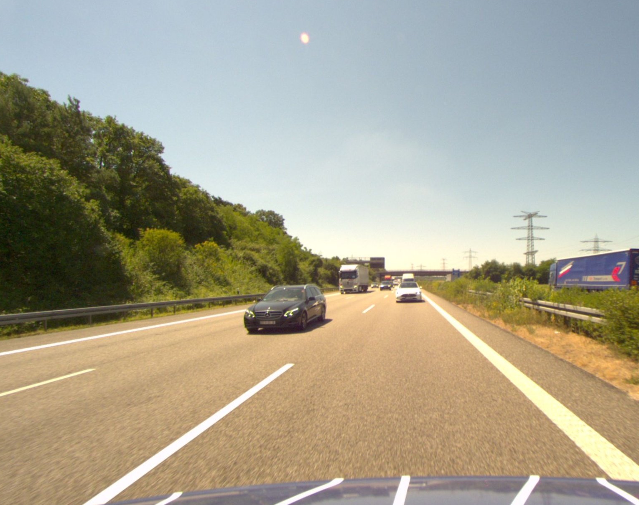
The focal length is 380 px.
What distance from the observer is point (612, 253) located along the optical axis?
25742 mm

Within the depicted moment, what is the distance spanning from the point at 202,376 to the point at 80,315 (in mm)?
12829

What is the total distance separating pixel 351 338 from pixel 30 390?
21.7ft

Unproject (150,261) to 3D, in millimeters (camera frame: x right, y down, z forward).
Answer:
(-12139, 933, 32621)

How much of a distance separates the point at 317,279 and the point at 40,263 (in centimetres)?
5605

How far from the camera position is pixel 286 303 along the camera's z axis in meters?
13.3

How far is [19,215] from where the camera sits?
20986 mm

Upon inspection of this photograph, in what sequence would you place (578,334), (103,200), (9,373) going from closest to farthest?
(578,334) → (9,373) → (103,200)

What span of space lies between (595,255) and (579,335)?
1025 inches

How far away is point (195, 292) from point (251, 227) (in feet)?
140

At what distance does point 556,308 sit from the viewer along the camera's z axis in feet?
30.6

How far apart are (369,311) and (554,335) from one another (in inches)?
463

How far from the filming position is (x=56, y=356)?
11068 millimetres

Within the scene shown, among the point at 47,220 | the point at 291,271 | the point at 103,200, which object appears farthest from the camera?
the point at 291,271

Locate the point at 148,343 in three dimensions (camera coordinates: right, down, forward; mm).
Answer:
(-4827, 2763, 12598)

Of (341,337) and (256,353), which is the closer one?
(256,353)

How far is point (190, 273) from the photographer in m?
36.5

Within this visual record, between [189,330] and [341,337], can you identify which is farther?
[189,330]

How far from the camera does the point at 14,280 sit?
2119 centimetres

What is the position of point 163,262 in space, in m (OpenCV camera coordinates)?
(-11.42, 0.95, 33.17)

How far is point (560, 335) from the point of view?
871 centimetres

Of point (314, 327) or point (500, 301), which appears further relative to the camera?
point (500, 301)

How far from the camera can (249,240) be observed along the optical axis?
70460 mm
